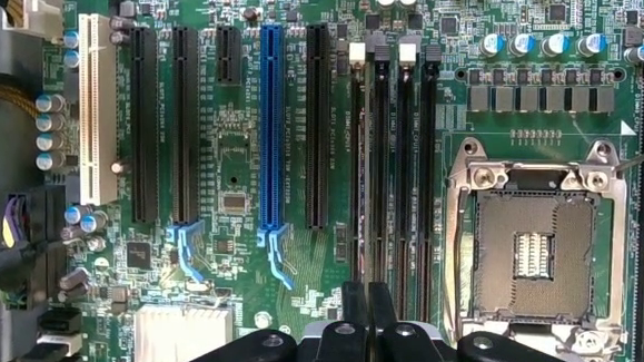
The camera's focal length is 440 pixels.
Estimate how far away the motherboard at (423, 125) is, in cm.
19.8
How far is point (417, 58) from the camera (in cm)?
19.3
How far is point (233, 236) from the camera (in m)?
0.21
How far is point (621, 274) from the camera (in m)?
0.19
